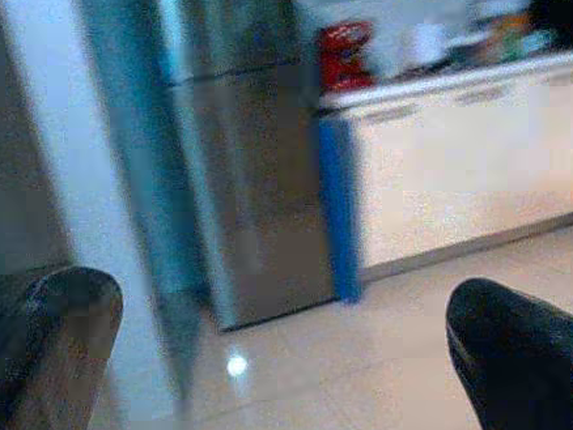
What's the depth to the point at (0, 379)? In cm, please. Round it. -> approximately 6cm
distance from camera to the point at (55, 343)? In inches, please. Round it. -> approximately 3in
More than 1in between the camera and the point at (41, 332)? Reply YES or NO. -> YES
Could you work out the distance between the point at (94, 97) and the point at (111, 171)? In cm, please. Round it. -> approximately 15cm
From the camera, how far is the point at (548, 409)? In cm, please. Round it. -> approximately 7cm
